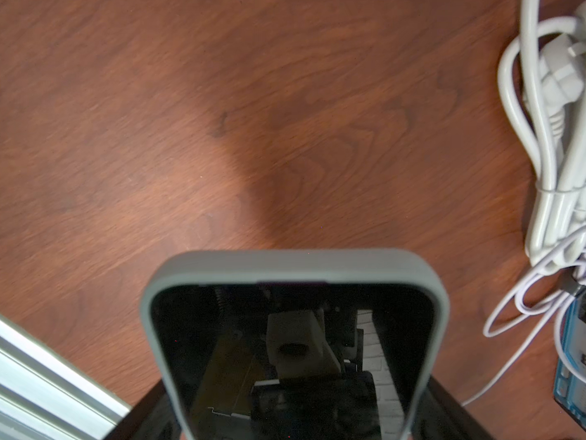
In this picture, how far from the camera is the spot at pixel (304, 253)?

69 millimetres

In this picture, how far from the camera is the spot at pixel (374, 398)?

87 millimetres

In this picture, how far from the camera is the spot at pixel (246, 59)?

139 millimetres

